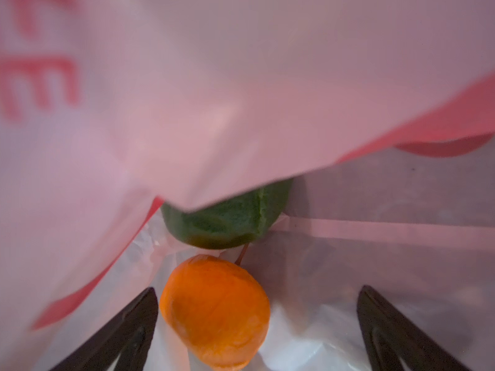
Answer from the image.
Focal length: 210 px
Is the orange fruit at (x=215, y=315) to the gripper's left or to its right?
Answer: Left
